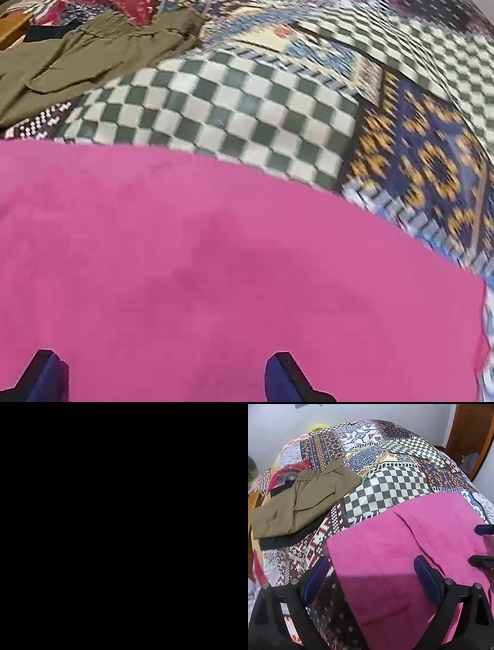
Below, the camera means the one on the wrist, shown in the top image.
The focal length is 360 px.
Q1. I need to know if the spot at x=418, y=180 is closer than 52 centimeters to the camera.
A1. Yep.

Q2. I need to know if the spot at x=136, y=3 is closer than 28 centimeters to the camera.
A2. Nope.

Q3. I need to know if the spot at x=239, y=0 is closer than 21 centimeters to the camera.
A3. Nope.

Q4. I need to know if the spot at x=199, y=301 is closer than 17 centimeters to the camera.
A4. Yep.

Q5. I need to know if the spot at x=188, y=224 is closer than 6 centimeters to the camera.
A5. Nope.

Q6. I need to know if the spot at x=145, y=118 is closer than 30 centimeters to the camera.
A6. Yep.

